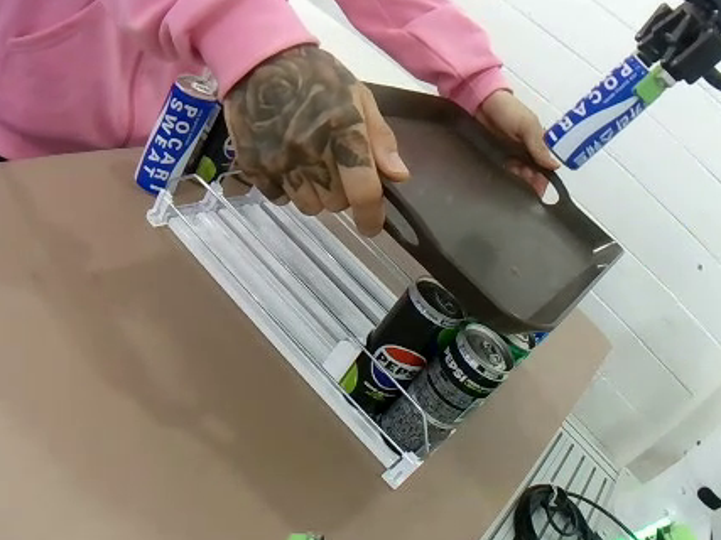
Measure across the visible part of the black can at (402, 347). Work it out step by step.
Real span: about 5.2 cm
Edge pixels: (378, 325), (423, 366)
Apparent span = sqrt((423 - 378)^2 + (366 - 325)^2) = 61 px
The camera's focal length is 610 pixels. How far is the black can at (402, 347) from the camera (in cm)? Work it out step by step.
Depth = focal length * real span / apparent span = 610 * 5.2 / 61 = 52.0 cm
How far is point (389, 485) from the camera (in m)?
0.544
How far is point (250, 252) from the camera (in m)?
0.649
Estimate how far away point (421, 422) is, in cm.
52.4
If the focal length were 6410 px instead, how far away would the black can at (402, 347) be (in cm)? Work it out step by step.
Depth = focal length * real span / apparent span = 6410 * 5.2 / 61 = 546.4 cm
